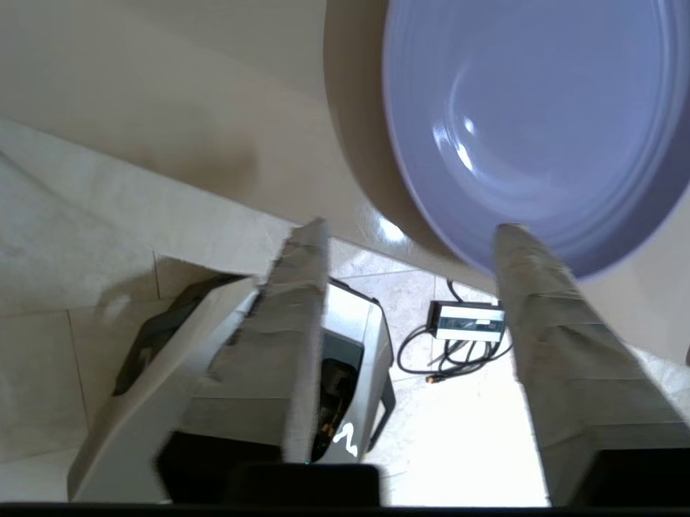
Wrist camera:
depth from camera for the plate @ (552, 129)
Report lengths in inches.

8.9

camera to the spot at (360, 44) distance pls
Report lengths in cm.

18.5

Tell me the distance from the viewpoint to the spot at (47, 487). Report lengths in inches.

42.4

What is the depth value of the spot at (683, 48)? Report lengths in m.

0.239

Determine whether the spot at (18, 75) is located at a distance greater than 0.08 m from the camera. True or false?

True.

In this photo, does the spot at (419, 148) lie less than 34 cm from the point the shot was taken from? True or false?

True.

